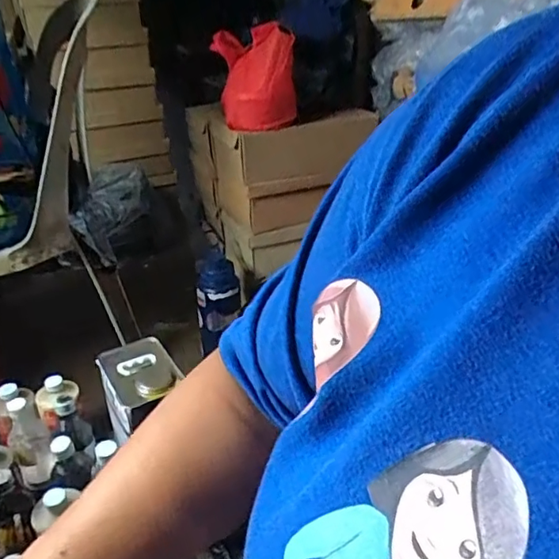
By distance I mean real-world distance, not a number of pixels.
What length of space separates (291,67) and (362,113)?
0.725 feet

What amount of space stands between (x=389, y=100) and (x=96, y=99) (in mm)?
979

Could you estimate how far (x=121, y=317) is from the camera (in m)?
1.196

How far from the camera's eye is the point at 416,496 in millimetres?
162

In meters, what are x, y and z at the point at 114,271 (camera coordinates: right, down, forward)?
(-0.336, -0.015, 1.132)

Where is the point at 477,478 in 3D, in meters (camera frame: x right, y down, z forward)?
(0.055, 0.055, 0.155)

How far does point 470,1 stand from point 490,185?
659 mm

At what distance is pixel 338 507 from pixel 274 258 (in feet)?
3.384

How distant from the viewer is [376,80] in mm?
1196

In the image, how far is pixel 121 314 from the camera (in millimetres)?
1193

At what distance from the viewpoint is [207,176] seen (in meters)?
1.289

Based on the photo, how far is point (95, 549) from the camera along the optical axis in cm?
29.7

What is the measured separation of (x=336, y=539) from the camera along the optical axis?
0.170 meters

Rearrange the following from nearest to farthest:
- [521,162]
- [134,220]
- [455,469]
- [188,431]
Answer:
[455,469], [521,162], [188,431], [134,220]

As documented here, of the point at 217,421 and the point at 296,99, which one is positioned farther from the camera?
the point at 296,99

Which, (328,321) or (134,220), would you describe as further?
(134,220)

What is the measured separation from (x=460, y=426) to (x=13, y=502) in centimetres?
76.8

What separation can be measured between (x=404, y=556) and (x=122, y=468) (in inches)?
8.08

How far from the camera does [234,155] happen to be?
43.34 inches

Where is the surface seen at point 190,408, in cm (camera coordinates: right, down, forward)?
(-5.2, 7.6, 32.8)

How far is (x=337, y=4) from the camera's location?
3.657ft

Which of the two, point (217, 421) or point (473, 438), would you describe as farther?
point (217, 421)

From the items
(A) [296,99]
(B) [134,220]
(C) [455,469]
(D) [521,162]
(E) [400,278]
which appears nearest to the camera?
(C) [455,469]
